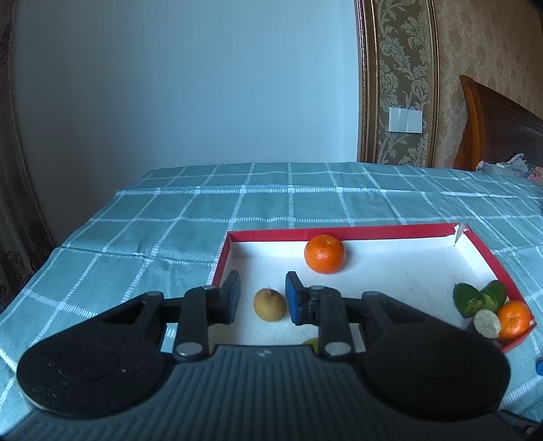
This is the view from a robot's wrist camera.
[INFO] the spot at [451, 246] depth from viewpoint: 27.9 cm
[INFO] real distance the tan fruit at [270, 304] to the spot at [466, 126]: 123.0 cm
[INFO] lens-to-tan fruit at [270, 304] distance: 20.4 cm
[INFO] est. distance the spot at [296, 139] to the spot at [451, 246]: 63.3 cm
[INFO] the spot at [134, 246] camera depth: 32.3 cm
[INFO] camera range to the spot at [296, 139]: 81.8 cm
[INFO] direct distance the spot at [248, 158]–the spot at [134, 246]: 56.7 cm
